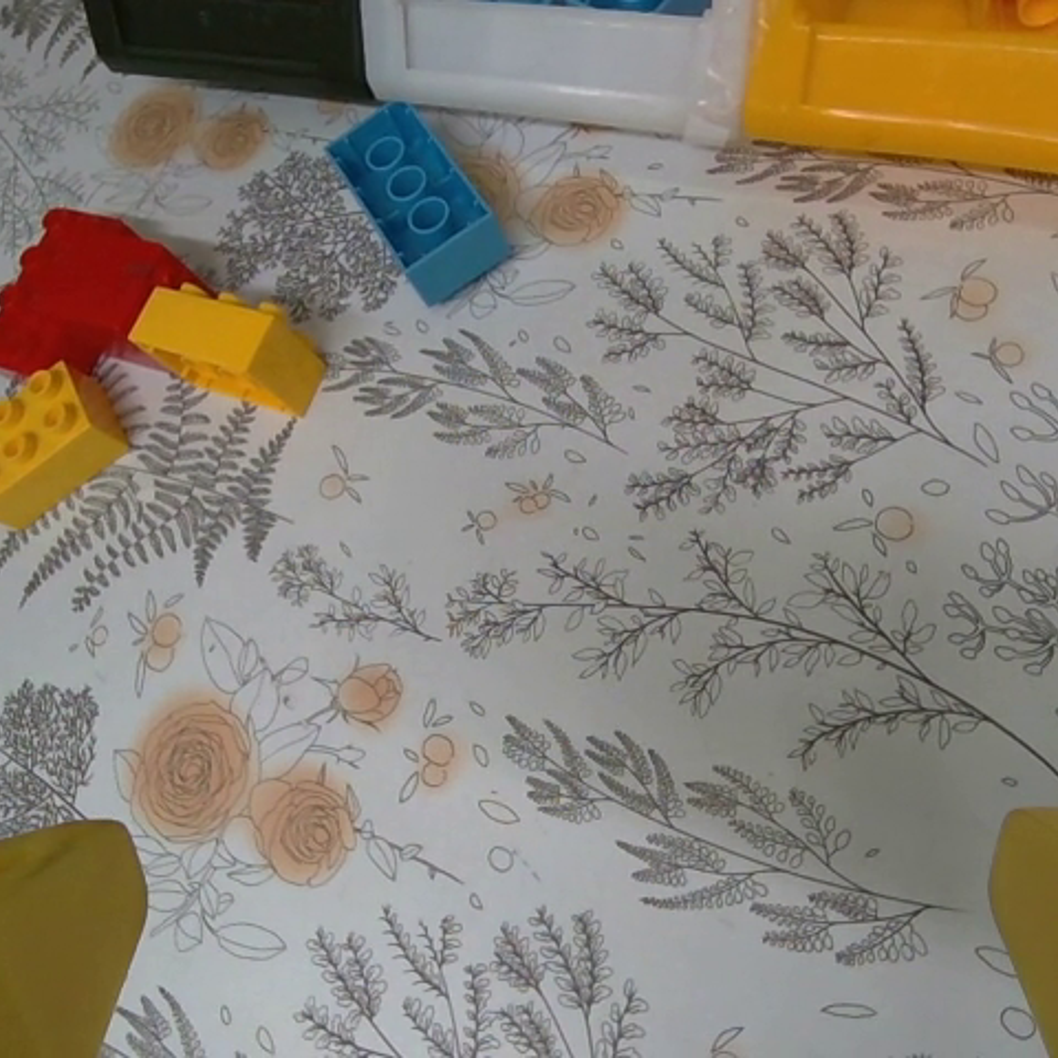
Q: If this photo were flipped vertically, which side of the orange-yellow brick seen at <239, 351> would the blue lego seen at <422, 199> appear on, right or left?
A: right
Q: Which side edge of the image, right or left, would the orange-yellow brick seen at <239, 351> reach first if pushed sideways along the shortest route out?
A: left
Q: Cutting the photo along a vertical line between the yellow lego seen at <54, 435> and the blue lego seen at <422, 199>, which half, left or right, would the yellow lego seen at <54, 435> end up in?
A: left
